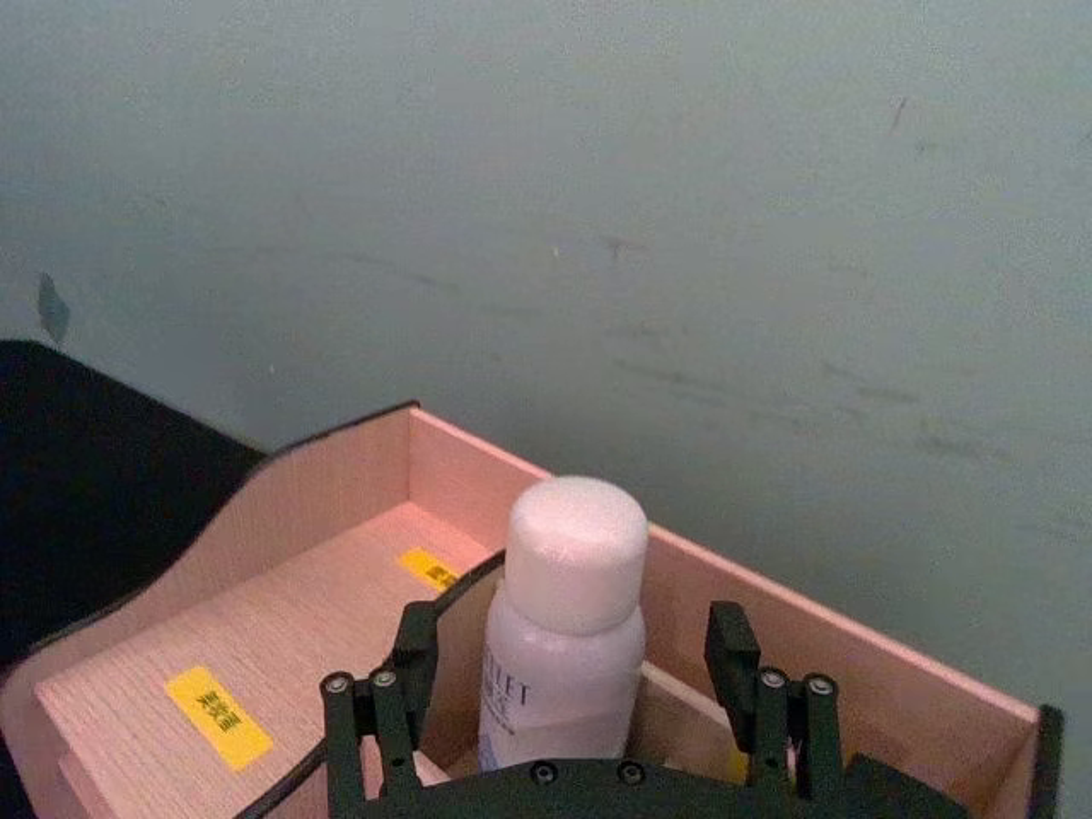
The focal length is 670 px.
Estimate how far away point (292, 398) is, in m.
0.51
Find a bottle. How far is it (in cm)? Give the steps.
Location: (567, 623)
Endpoints: (486, 621), (643, 629)
Size in the image = sqrt((643 - 486)^2 + (629 - 621)^2) = 157 px
True size ≈ 4.1 cm
Depth = focal length * true size / size in the image = 670 * 4.1 / 157 = 17.5 cm
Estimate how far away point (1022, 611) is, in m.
0.28
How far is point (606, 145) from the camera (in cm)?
30.8
